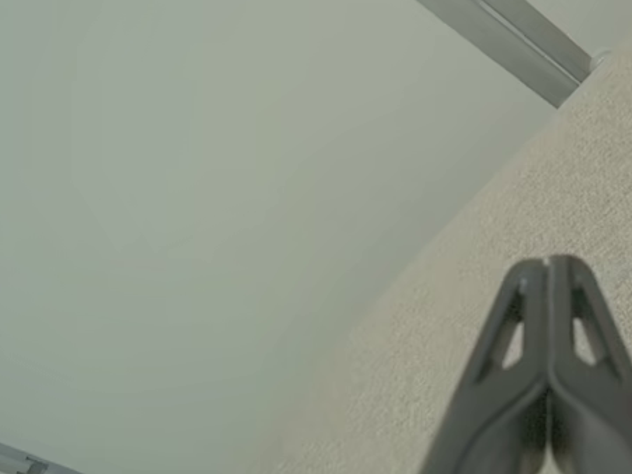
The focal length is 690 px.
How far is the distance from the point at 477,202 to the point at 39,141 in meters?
0.620

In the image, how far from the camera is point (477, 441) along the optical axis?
0.229 feet

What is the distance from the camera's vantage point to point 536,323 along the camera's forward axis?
0.283ft

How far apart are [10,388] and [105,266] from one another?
0.984ft

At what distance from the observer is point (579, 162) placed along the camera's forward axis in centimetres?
34.5

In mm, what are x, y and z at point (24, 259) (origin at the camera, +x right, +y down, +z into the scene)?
(-363, 28, 1027)

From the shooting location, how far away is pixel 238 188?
0.907m

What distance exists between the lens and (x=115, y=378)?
1136 millimetres

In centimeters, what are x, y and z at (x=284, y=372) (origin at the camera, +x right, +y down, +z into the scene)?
(-4.2, 20.0, 107.6)

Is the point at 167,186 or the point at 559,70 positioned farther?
the point at 167,186

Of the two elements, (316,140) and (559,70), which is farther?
(316,140)

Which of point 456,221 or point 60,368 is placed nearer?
point 456,221

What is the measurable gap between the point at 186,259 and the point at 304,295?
0.513ft

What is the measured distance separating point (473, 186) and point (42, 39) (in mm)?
498

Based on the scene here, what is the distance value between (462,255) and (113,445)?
0.943 metres

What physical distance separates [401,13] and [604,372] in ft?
2.362

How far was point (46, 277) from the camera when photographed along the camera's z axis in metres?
1.039

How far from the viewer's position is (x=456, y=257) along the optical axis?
437 mm

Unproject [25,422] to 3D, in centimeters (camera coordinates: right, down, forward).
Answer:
(-42.8, 28.5, 122.0)

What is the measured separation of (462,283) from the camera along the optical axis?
400mm

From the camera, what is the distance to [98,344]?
1.098m

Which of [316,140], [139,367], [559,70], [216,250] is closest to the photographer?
[559,70]

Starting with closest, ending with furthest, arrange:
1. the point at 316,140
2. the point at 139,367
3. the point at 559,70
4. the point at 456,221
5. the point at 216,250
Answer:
1. the point at 456,221
2. the point at 559,70
3. the point at 316,140
4. the point at 216,250
5. the point at 139,367
